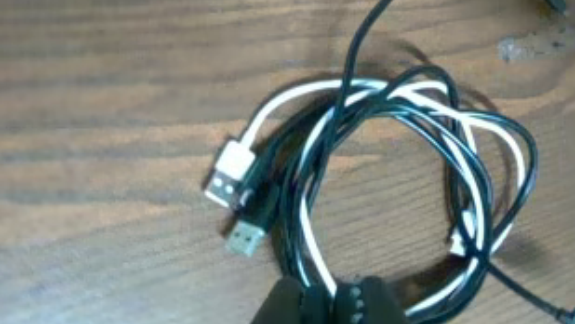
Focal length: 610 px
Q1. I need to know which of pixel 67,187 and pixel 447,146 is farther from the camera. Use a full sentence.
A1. Of pixel 67,187 and pixel 447,146, the one with the larger depth is pixel 447,146.

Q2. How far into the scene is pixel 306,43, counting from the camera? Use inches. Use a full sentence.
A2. Relative to the camera, pixel 306,43 sits at a depth of 11.6 inches.

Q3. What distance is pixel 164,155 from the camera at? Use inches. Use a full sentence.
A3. Looking through the camera, pixel 164,155 is about 10.4 inches away.

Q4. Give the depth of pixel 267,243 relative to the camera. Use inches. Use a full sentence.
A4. The distance between the camera and pixel 267,243 comes out to 11.1 inches.

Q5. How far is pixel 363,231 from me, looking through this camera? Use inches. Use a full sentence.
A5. From where the picture was taken, pixel 363,231 is about 11.9 inches away.

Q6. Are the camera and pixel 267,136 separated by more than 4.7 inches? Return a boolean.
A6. True

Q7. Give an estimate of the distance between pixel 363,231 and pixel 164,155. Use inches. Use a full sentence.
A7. The segment joining pixel 363,231 and pixel 164,155 has a length of 4.1 inches.

